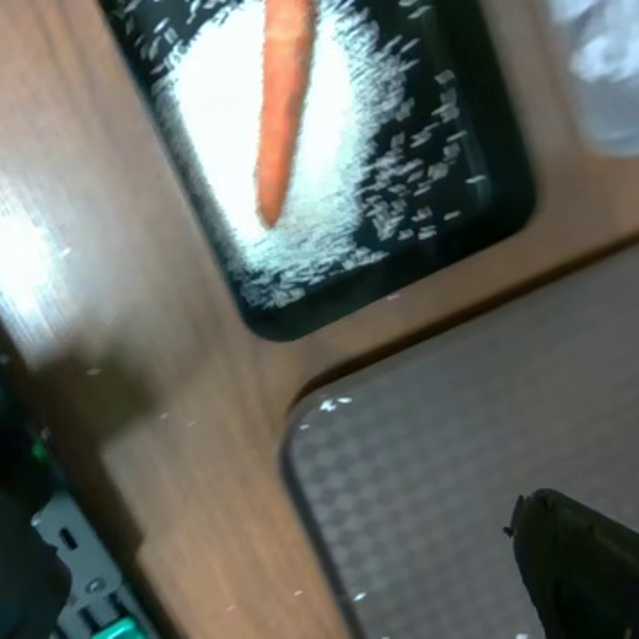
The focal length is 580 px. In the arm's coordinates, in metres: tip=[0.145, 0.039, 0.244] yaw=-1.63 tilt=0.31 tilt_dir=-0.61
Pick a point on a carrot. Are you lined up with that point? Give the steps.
Carrot: pixel (276, 169)
Spot straight below the gripper: (170, 292)
Offset right in the image ≈ 0.059 m
Offset up in the image ≈ 0.072 m
Image right, in the arm's axes = (cos(yaw), sin(yaw)) = (cos(-1.63), sin(-1.63)) = (-0.059, -0.998)
Image up, in the arm's axes = (-sin(yaw), cos(yaw)) = (0.998, -0.059)
Move = offset right * image right + offset up * image up = 0.059 * (-0.059, -0.998) + 0.072 * (0.998, -0.059) = (0.068, -0.063) m
New position = tip + move = (0.145, 0.039) + (0.068, -0.063) = (0.213, -0.024) m
Length of the move = sqrt(0.068^2 + (-0.063)^2) = 0.093 m
Lined up (within 0.02 m)? 0.093 >= 0.02, so no
